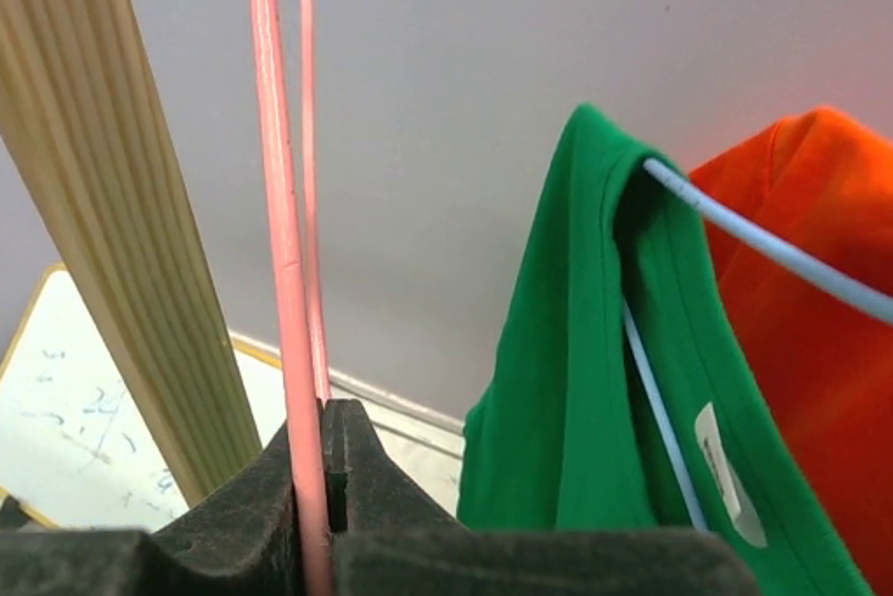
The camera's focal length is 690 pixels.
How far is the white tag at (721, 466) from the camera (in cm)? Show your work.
Real size ≈ 3.6 cm
Endpoints: (700, 413), (755, 546)
Size in pixels = √((755 − 700)² + (546 − 413)²) = 144 px
Depth = focal length × real size / size in pixels = 690 × 3.6 / 144 = 17.2 cm
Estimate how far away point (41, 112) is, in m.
0.178
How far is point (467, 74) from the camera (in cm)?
42.3
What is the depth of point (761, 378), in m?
0.269
